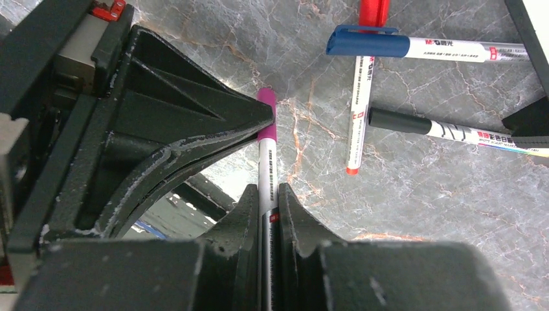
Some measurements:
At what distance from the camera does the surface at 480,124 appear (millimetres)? 190
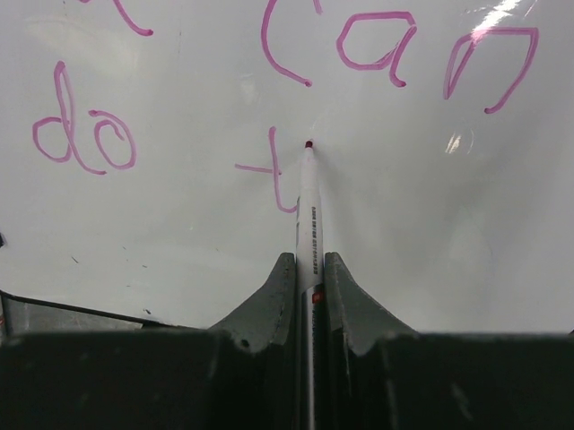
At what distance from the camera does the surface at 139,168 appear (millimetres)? 208
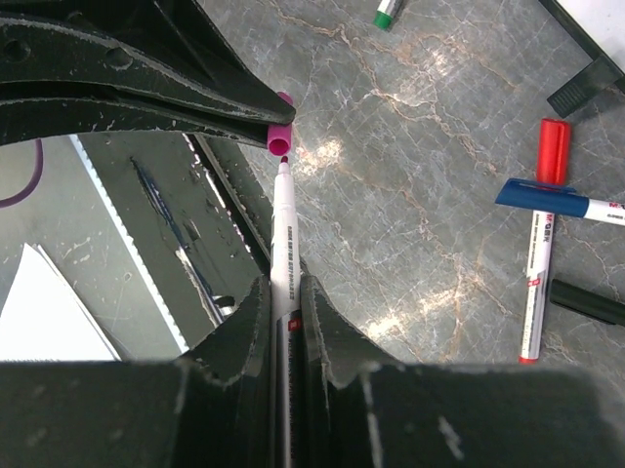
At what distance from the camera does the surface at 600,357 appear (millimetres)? 239
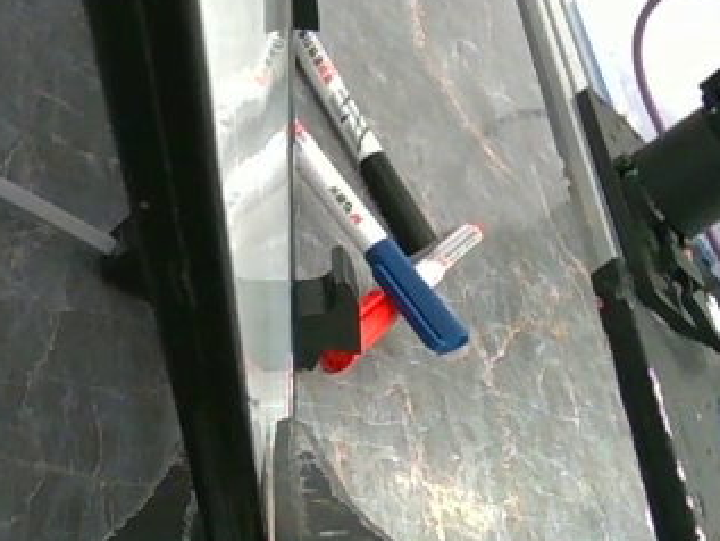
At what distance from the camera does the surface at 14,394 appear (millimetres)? 200
